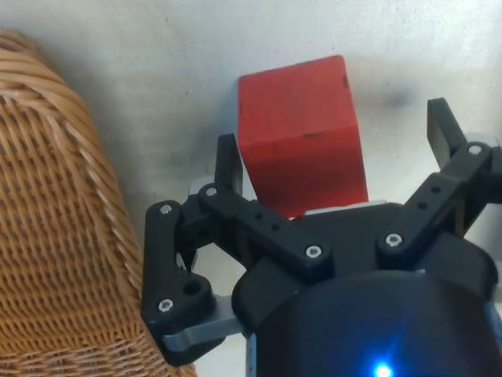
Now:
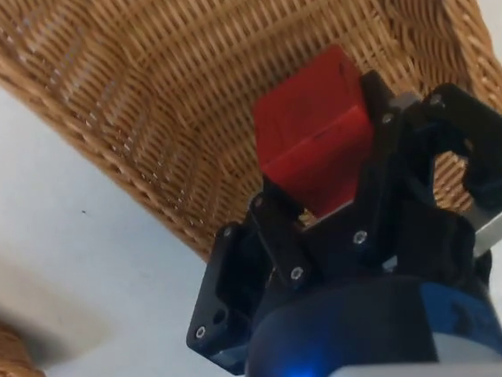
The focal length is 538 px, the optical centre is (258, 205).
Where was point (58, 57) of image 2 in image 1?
out of view
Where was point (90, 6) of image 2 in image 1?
out of view
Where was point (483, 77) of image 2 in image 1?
out of view
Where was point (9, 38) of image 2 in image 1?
out of view
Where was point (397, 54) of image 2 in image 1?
out of view
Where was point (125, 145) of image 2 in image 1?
out of view
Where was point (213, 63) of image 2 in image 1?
out of view
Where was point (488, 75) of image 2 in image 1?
out of view
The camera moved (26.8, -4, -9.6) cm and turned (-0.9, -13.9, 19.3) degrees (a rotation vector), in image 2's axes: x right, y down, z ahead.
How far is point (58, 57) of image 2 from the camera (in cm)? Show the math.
Same point in image 1: out of view, so can't triangulate
Depth ≈ 26.2 cm
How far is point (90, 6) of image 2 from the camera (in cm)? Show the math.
Same point in image 1: out of view, so can't triangulate
Depth ≈ 27.7 cm
